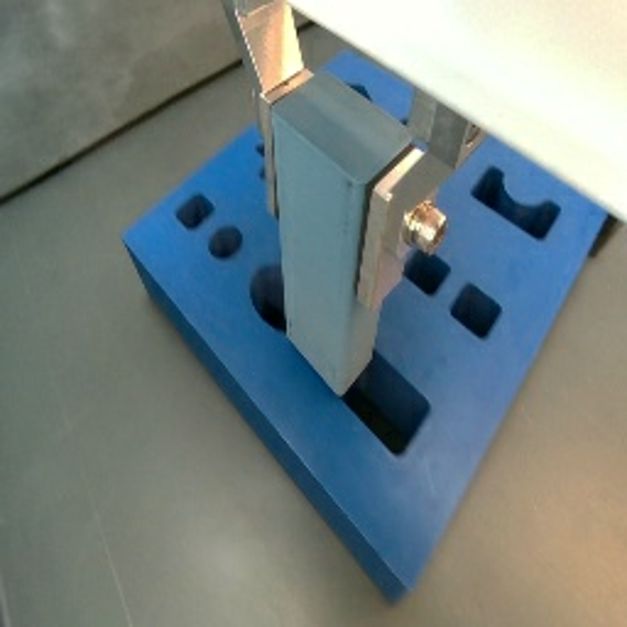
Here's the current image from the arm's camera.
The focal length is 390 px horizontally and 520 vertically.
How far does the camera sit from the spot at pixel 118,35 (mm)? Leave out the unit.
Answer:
374
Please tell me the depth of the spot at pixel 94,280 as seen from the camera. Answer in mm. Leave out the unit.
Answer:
301
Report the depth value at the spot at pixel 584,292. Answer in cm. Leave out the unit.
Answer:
27.2
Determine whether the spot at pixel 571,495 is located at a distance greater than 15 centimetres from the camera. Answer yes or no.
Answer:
Yes.
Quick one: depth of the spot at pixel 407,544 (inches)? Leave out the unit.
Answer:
6.4
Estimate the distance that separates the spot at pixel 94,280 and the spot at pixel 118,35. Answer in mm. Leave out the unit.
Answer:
201
